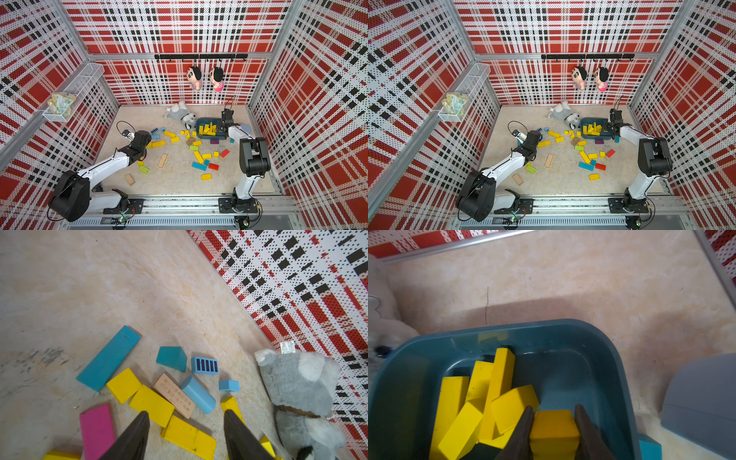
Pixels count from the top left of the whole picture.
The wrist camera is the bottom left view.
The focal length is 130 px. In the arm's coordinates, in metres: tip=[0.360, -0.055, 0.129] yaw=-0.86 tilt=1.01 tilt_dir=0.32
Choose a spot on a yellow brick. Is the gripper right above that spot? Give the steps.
Yellow brick: pixel (151, 405)
Going straight down, the gripper lands at: (144, 412)
Gap right in the image ≈ 0.006 m
Gap up in the image ≈ 0.009 m
Image right, in the arm's axes = (cos(yaw), sin(yaw)) = (cos(-0.86), sin(-0.86)) = (0.652, -0.758)
Image up, in the arm's axes = (-sin(yaw), cos(yaw)) = (0.758, 0.652)
Move = gap right × image right + gap up × image up = 0.006 × (0.652, -0.758) + 0.009 × (0.758, 0.652) = (0.011, 0.001) m
Goal = tip + move = (0.360, -0.055) + (0.011, 0.001) = (0.371, -0.054) m
Distance to move = √(0.011² + 0.001²) = 0.011 m
Lined up (within 0.02 m)? 0.011 < 0.02, so yes
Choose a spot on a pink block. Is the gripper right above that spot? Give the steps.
Pink block: pixel (96, 428)
Going straight down, the gripper lands at: (144, 412)
Gap right in the image ≈ -0.054 m
Gap up in the image ≈ -0.014 m
Image right, in the arm's axes = (cos(yaw), sin(yaw)) = (cos(-0.86), sin(-0.86)) = (0.652, -0.758)
Image up, in the arm's axes = (-sin(yaw), cos(yaw)) = (0.758, 0.652)
Move = gap right × image right + gap up × image up = -0.054 × (0.652, -0.758) + (-0.014) × (0.758, 0.652) = (-0.046, 0.032) m
Goal = tip + move = (0.360, -0.055) + (-0.046, 0.032) = (0.314, -0.023) m
Distance to move = √((-0.046)² + 0.032²) = 0.056 m
Lined up (within 0.02 m)? 0.056 ≥ 0.02, so no
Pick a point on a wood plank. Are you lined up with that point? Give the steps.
Wood plank: pixel (174, 396)
Going straight down, the gripper lands at: (144, 412)
Gap right in the image ≈ 0.042 m
Gap up in the image ≈ 0.021 m
Image right, in the arm's axes = (cos(yaw), sin(yaw)) = (cos(-0.86), sin(-0.86)) = (0.652, -0.758)
Image up, in the arm's axes = (-sin(yaw), cos(yaw)) = (0.758, 0.652)
Move = gap right × image right + gap up × image up = 0.042 × (0.652, -0.758) + 0.021 × (0.758, 0.652) = (0.043, -0.018) m
Goal = tip + move = (0.360, -0.055) + (0.043, -0.018) = (0.403, -0.073) m
Distance to move = √(0.043² + (-0.018)²) = 0.047 m
Lined up (within 0.02 m)? 0.047 ≥ 0.02, so no
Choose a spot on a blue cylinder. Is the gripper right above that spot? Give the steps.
Blue cylinder: pixel (197, 394)
Going straight down, the gripper lands at: (144, 412)
Gap right in the image ≈ 0.076 m
Gap up in the image ≈ 0.024 m
Image right, in the arm's axes = (cos(yaw), sin(yaw)) = (cos(-0.86), sin(-0.86)) = (0.652, -0.758)
Image up, in the arm's axes = (-sin(yaw), cos(yaw)) = (0.758, 0.652)
Move = gap right × image right + gap up × image up = 0.076 × (0.652, -0.758) + 0.024 × (0.758, 0.652) = (0.068, -0.042) m
Goal = tip + move = (0.360, -0.055) + (0.068, -0.042) = (0.428, -0.097) m
Distance to move = √(0.068² + (-0.042)²) = 0.080 m
Lined up (within 0.02 m)? 0.080 ≥ 0.02, so no
